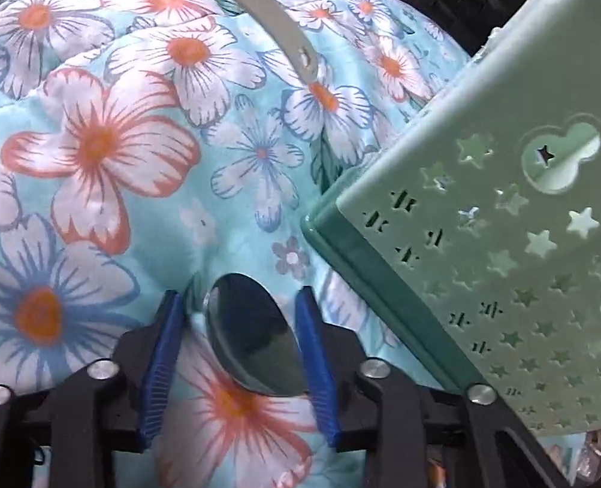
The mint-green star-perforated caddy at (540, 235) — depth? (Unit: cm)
around 9.5 centimetres
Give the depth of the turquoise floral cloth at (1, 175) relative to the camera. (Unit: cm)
around 9.0 centimetres
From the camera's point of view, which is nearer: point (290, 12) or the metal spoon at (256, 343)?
the metal spoon at (256, 343)
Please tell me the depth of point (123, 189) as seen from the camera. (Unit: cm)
around 11.3 centimetres
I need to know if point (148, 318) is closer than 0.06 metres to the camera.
no
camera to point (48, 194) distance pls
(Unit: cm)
around 9.9 centimetres
